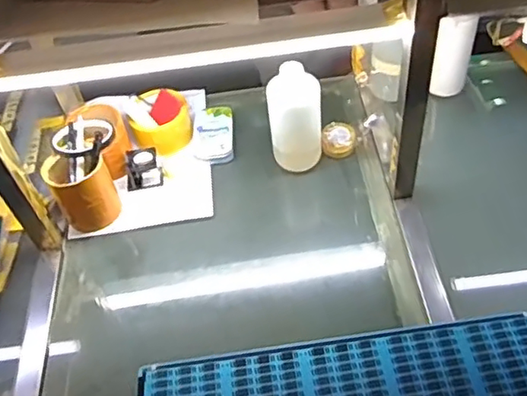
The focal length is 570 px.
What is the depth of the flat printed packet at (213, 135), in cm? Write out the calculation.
Endpoints: (213, 107), (213, 165)
Actual size ≈ 9.3 cm
Size in the image = 165 − 107 = 58 px
Depth = focal length × actual size ÷ size in the image = 570 × 9.3 ÷ 58 = 91.4 cm
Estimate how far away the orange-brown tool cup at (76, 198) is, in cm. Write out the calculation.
Endpoints: (52, 154), (95, 231)
Actual size ≈ 12.6 cm
Size in the image = √((95 − 52)² + (231 − 154)²) = 88 px
Depth = focal length × actual size ÷ size in the image = 570 × 12.6 ÷ 88 = 81.6 cm
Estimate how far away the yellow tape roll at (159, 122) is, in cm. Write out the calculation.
Endpoints: (160, 88), (160, 156)
Actual size ≈ 10.8 cm
Size in the image = 156 − 88 = 68 px
Depth = focal length × actual size ÷ size in the image = 570 × 10.8 ÷ 68 = 90.5 cm
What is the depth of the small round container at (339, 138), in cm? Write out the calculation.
Endpoints: (339, 122), (339, 159)
Actual size ≈ 5.8 cm
Size in the image = 159 − 122 = 37 px
Depth = focal length × actual size ÷ size in the image = 570 × 5.8 ÷ 37 = 89.4 cm
